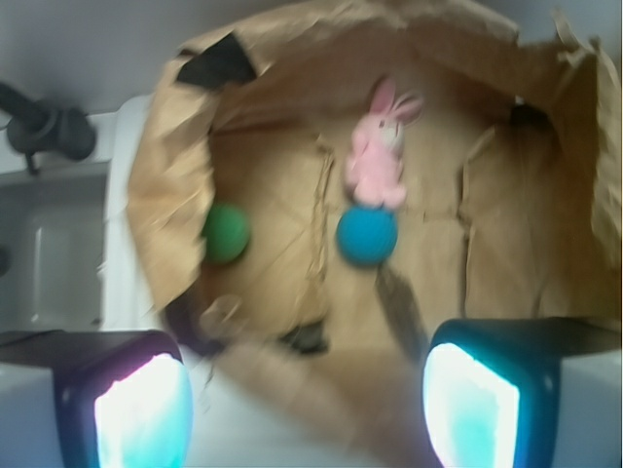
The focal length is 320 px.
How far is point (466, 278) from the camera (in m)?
0.225
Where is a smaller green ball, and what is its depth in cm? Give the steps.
Pixel: (226, 232)
Edges: (226, 204), (226, 263)
Size in pixels = 263 − 204 = 59 px
Physical size ≈ 4.0 cm
Depth = focal length × physical size ÷ size in pixels = 320 × 4.0 ÷ 59 = 21.7 cm
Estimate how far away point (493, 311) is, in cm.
22.1
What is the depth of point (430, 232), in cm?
23.6
